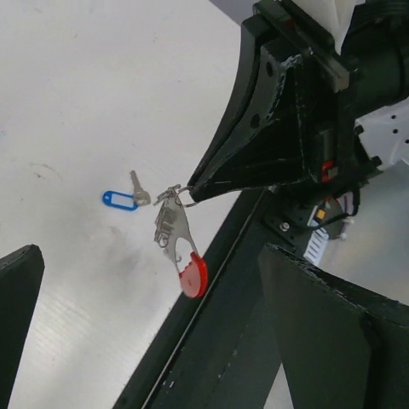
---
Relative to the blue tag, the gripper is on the right.
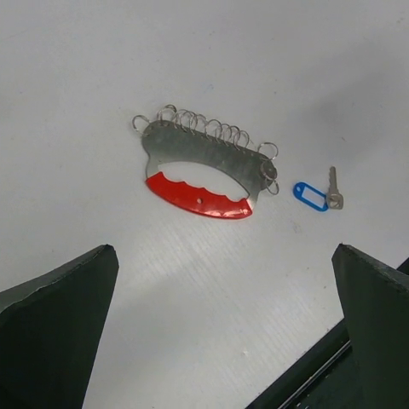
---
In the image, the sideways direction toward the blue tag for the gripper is right.
